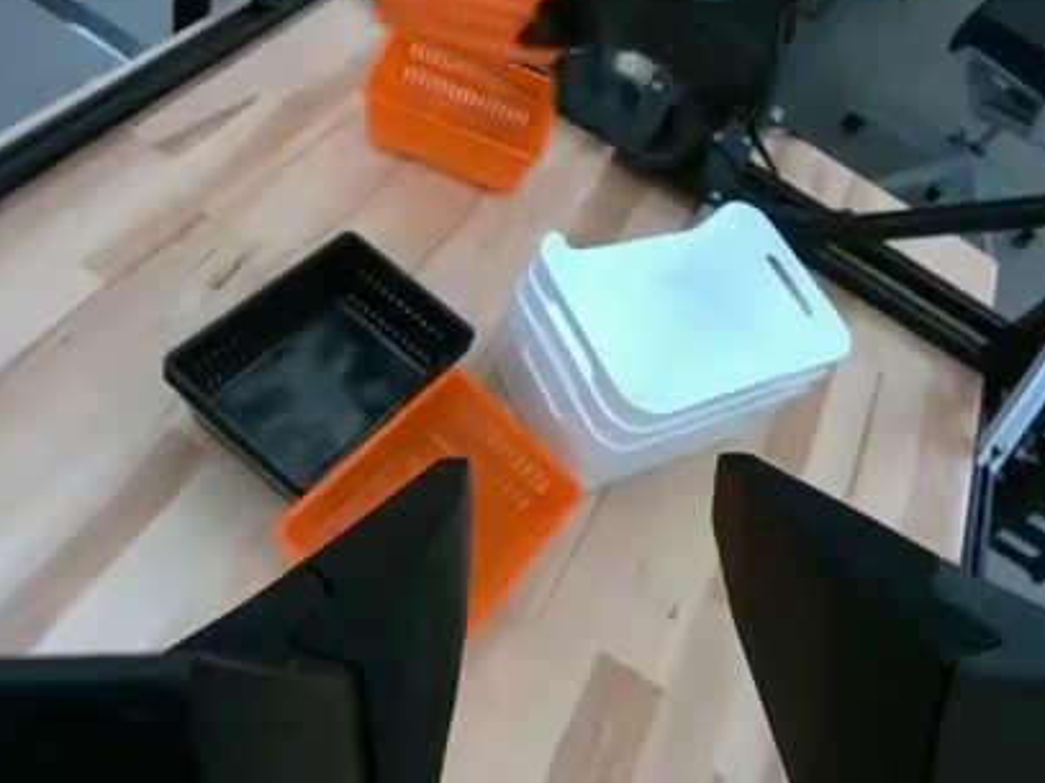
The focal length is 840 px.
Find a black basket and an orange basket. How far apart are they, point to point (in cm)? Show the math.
Black basket: pixel (299, 370), depth ~ 55.2 cm
Orange basket: pixel (460, 109), depth ~ 74.9 cm
Difference in the image plane ~ 24.9 cm
Depth difference = 74.9 - 55.2 = 19.7 cm
Total distance = sqrt(difference in the image plane**2 + depth difference**2) = sqrt(24.9**2 + 19.7**2) = 31.8 cm
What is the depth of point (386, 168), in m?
0.694
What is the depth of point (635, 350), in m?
0.502
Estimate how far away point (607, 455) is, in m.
0.518
